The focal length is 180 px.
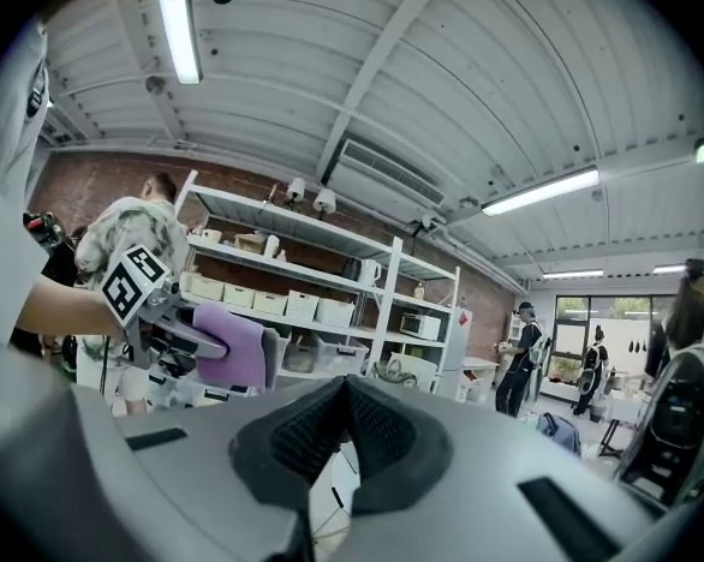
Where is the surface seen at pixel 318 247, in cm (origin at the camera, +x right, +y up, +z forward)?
(-39.2, 39.4, 211.7)

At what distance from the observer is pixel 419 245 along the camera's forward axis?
2749mm

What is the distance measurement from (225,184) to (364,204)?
5.631ft

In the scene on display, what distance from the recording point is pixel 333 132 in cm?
139.4

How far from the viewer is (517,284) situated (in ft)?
11.322

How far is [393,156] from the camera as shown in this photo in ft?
5.806

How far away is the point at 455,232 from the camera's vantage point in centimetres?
294.4

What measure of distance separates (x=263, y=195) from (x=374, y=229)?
4.819 ft

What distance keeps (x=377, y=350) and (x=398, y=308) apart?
3.068 ft

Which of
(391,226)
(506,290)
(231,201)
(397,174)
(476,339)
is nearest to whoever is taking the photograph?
(231,201)

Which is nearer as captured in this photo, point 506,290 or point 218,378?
point 218,378

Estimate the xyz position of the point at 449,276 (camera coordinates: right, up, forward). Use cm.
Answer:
(120.0, 5.7, 207.4)

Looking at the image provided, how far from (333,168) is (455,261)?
8.549ft

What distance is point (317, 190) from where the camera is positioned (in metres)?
2.007

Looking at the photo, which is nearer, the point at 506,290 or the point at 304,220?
the point at 304,220

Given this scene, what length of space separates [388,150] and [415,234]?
3.392 feet

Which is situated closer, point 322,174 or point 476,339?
point 322,174

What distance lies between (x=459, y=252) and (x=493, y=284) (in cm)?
185.0

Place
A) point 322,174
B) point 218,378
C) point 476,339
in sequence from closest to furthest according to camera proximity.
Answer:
1. point 218,378
2. point 322,174
3. point 476,339

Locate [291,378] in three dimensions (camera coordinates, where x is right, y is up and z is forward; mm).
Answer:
(-493, -796, 1321)

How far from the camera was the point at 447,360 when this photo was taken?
2.056 meters

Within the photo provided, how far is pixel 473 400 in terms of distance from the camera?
8.320ft

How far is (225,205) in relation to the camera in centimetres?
135.2
